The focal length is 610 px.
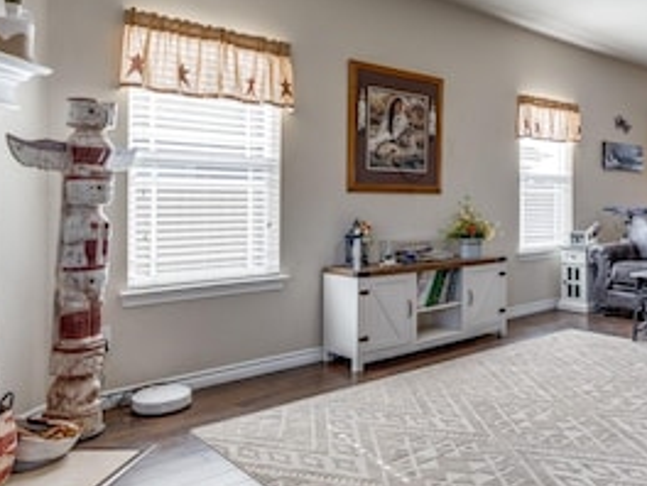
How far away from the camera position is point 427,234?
4973mm

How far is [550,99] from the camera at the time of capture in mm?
5723

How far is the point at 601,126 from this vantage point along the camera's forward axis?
6.36m

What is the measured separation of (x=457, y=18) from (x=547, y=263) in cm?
260

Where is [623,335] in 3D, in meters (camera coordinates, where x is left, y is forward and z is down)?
(-2.52, 4.72, 0.78)

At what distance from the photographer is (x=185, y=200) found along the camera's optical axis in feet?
12.9

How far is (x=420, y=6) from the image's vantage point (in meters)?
4.78

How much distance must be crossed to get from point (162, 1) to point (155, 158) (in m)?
0.91

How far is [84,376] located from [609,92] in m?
5.85

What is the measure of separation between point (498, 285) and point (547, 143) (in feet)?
6.22

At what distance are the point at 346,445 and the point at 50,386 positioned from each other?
1.45 m

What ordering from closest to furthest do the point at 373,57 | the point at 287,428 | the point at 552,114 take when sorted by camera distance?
the point at 287,428
the point at 373,57
the point at 552,114

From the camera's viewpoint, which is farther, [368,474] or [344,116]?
[344,116]

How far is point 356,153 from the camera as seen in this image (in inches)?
176

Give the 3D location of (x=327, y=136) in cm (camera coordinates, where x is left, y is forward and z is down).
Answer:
(-7, 435, -76)

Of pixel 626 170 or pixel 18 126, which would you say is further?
pixel 626 170

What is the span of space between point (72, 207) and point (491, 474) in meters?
2.29

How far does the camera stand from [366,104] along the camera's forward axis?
4.49 m

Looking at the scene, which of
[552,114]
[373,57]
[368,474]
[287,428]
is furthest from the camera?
[552,114]

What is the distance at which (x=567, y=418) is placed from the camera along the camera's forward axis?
3041 mm

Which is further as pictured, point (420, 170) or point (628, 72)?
point (628, 72)

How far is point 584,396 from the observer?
3334 mm

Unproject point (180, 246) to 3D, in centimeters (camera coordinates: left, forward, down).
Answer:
(77, 391, 0)
